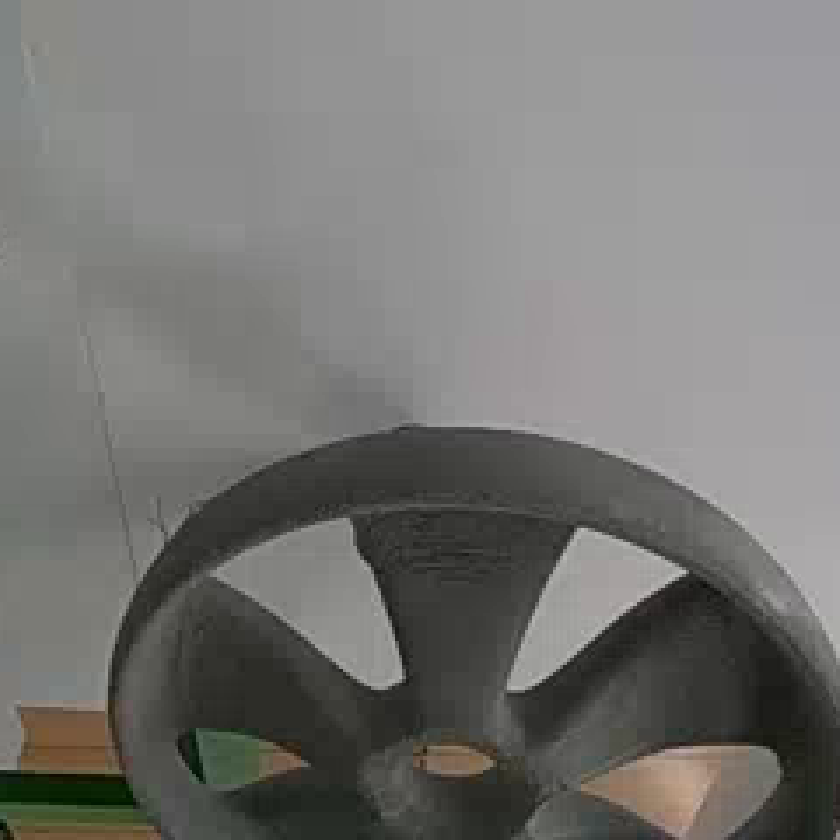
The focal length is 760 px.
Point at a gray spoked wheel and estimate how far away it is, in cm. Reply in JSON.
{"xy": [708, 670], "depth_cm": 28.4}
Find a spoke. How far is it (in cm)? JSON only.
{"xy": [460, 565], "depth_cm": 27.1}
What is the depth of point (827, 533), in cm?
51.6
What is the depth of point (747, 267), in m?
0.410
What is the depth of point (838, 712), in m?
0.252
